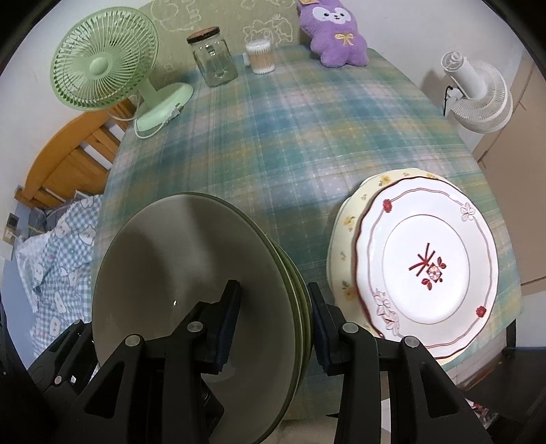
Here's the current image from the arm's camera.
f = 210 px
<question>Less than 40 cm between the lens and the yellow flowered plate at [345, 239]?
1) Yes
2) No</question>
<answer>1</answer>
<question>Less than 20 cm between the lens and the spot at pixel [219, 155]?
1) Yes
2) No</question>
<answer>2</answer>
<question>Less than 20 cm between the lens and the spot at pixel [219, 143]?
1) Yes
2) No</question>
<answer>2</answer>
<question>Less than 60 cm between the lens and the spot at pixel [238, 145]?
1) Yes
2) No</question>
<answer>1</answer>
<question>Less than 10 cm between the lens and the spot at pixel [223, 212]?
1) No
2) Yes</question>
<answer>2</answer>
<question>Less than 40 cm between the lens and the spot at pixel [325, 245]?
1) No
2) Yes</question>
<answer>2</answer>
